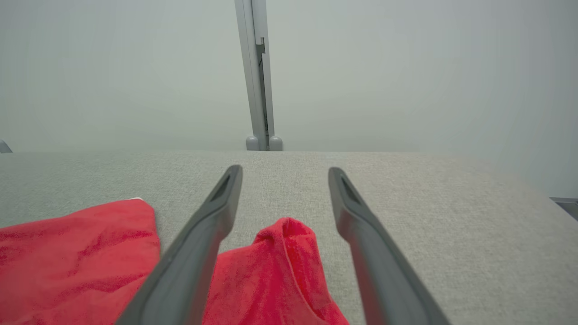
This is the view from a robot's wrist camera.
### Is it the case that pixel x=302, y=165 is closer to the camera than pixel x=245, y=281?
no

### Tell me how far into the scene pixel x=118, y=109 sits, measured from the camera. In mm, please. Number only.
630

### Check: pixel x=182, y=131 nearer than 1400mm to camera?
yes

